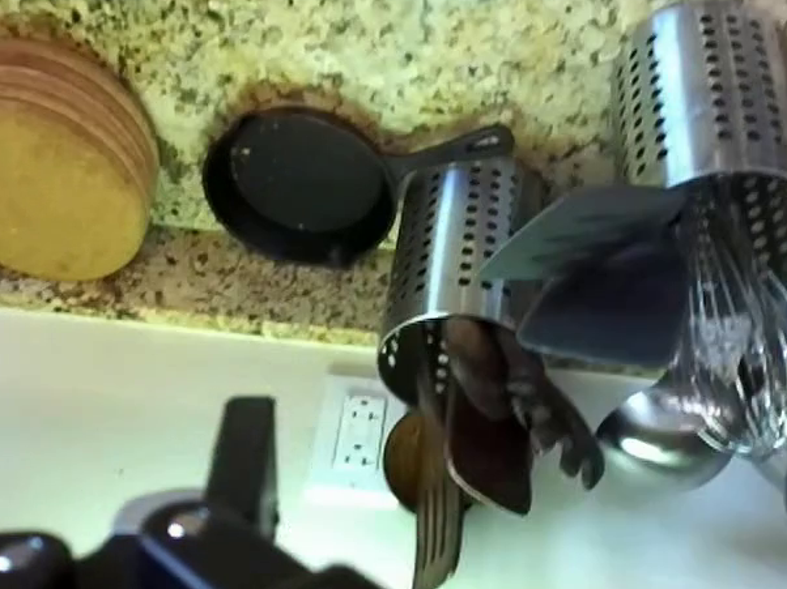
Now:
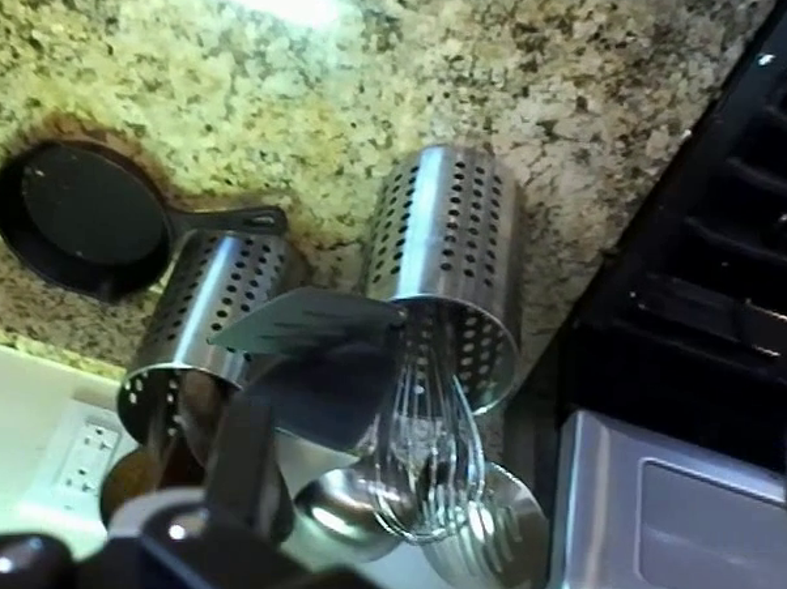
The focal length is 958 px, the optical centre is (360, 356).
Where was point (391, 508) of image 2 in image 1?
[718, 424]
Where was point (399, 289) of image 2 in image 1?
[670, 174]
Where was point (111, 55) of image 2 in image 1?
[292, 5]
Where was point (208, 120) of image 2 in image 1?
[406, 48]
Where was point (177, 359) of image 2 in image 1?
[430, 309]
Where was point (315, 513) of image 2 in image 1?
[625, 445]
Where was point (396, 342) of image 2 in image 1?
[675, 238]
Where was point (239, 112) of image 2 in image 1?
[438, 30]
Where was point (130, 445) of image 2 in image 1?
[399, 410]
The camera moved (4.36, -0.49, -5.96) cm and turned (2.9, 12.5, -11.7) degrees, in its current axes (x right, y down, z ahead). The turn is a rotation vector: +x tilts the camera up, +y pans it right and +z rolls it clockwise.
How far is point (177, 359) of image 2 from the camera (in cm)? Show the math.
In image 1: (430, 309)
Lens distortion: small
Corrected for the turn = (430, 309) rotated by (-2.9, -12.5, 11.7) degrees = (225, 351)
Shift in x = 225 - 177 = 48 px
Pixels from centre = 225 - 360 = -135 px
Depth = (focal length * move right - pixels from centre * move ahead) / shift = (958 * 4.36 - (-135) * (-5.96)) / 48 = (4176.88 - 804.6) / 48 = 3372.28 / 48 = 70.3 cm
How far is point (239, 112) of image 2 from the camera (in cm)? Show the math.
In image 1: (438, 30)
Lens distortion: small
Corrected for the turn = (438, 30) rotated by (-2.9, -12.5, 11.7) degrees = (289, 84)
Shift in x = 289 - 239 = 50 px
Pixels from centre = 289 - 360 = -71 px
Depth = (focal length * move right - pixels from centre * move ahead) / shift = (958 * 4.36 - (-71) * (-5.96)) / 50 = (4176.88 - 423.16) / 50 = 3753.72 / 50 = 75.1 cm
